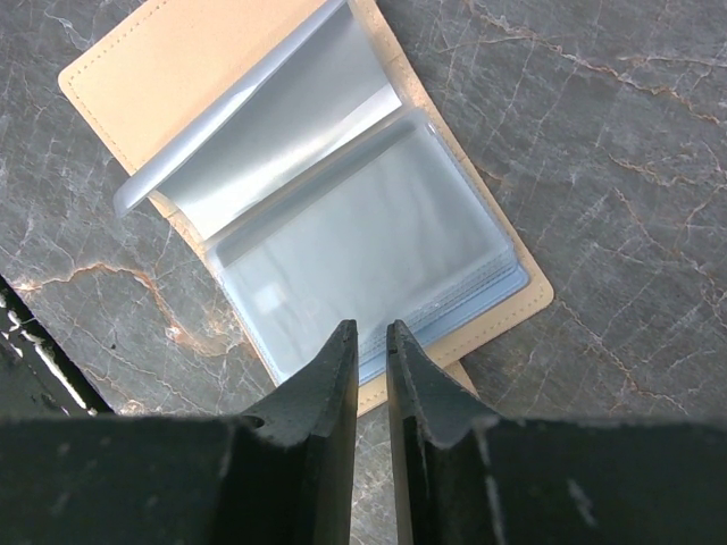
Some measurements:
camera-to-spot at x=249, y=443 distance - 0.040 m.
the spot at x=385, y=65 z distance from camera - 0.177 m.
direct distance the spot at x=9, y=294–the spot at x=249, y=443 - 0.222 m.
